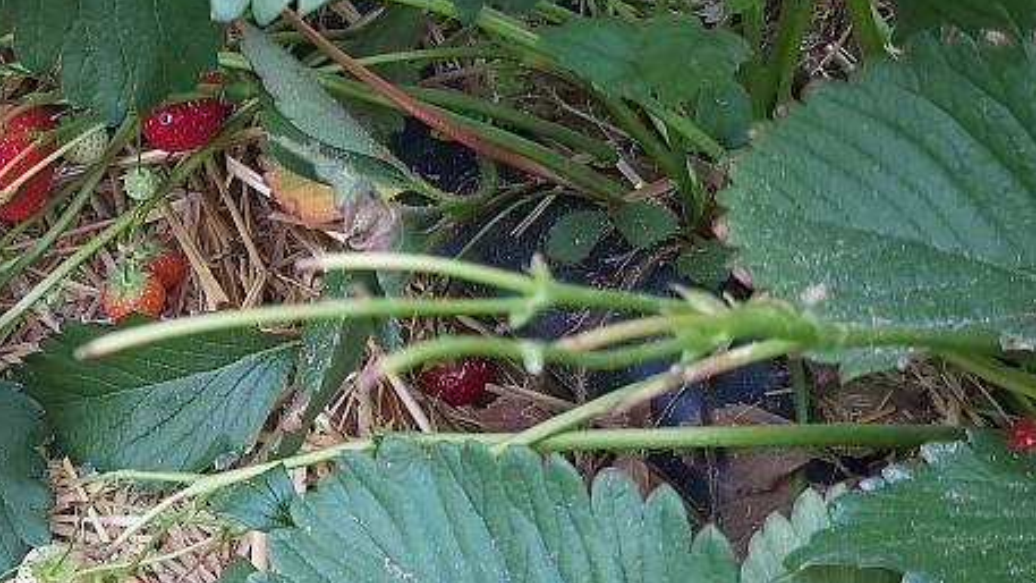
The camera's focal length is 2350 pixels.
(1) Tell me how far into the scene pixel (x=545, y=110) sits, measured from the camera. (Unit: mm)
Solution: It's about 640 mm away.
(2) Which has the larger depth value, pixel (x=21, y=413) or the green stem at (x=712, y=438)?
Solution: The farther one is pixel (x=21, y=413).
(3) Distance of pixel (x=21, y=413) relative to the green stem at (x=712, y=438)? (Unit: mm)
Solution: roughly 204 mm
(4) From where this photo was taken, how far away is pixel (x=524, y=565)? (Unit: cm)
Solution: It's roughly 49.5 cm from the lens.
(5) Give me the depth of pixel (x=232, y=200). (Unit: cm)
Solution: 67.9 cm from the camera.
